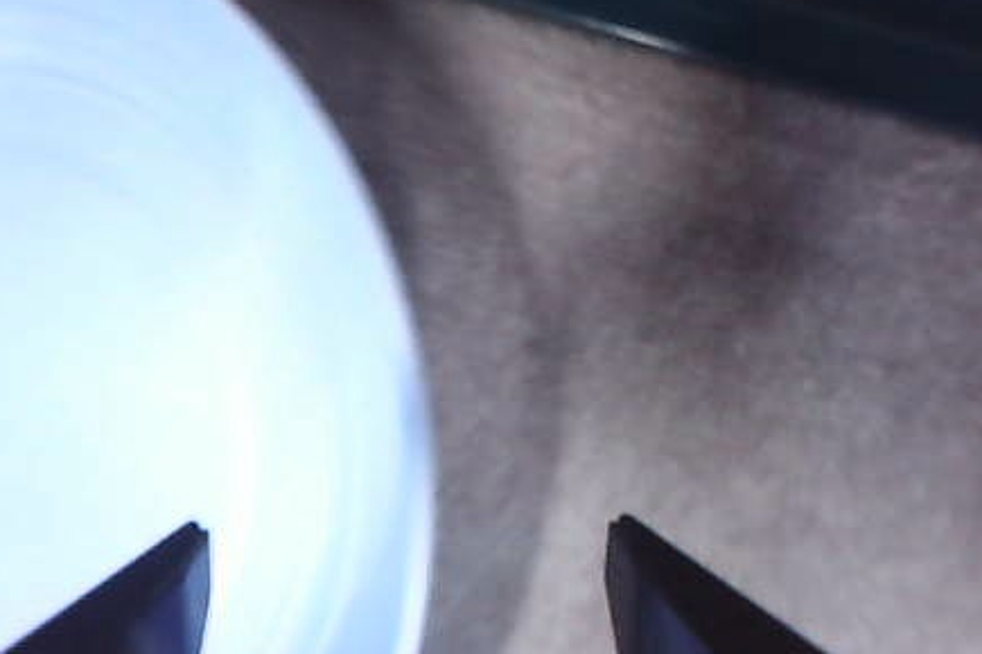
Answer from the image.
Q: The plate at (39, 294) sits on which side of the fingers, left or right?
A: left
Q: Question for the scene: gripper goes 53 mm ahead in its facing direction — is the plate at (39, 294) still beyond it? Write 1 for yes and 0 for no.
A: 1
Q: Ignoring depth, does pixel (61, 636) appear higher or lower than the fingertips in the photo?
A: lower
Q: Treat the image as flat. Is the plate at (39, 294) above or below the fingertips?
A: above
